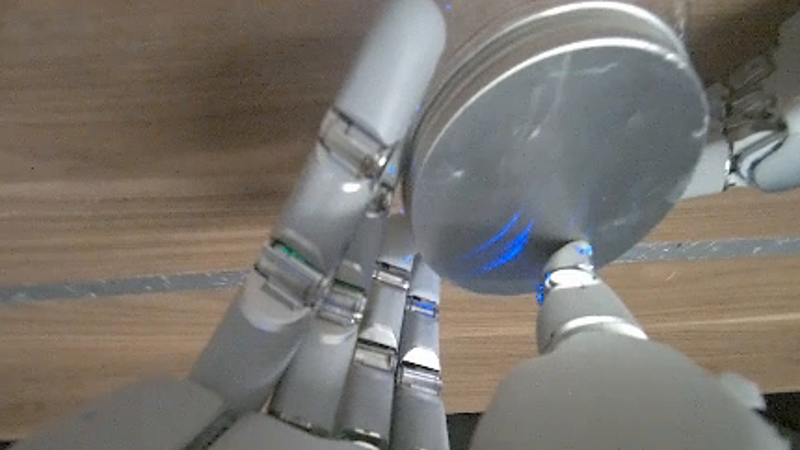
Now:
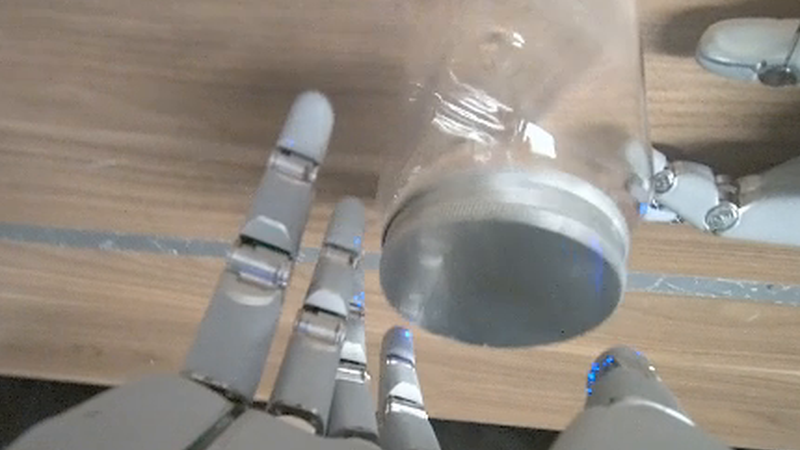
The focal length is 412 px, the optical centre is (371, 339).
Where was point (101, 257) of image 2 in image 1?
[18, 312]
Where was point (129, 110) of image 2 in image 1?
[9, 159]
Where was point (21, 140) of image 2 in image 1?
out of view
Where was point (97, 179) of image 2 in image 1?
out of view
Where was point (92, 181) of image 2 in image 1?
out of view
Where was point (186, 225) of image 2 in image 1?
[99, 268]
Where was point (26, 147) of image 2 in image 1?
out of view
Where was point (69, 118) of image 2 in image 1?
out of view
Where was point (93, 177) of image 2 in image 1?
out of view
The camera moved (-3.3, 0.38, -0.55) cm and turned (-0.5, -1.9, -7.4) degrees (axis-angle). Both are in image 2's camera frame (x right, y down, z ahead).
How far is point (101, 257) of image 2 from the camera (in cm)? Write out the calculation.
Match in image 1: (18, 312)
Lens distortion: small
Without the rotation = (18, 312) rotated by (0.5, 1.9, 7.4) degrees = (47, 266)
Shift in x = 47 - 101 = -54 px
Pixels from centre = 47 - 371 = -324 px
Depth = (focal length × move right - pixels from centre × move ahead) / shift = (412 × (-3.3) - (-324) × (-0.55)) / (-54) = (-1359.6 - 178.2) / (-54) = -1537.8 / (-54) = 28.5 cm
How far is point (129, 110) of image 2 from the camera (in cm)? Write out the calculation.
Match in image 1: (9, 159)
Lens distortion: small, but non-square pixels can throw off triangulation
Estimated depth ≈ 20.7 cm
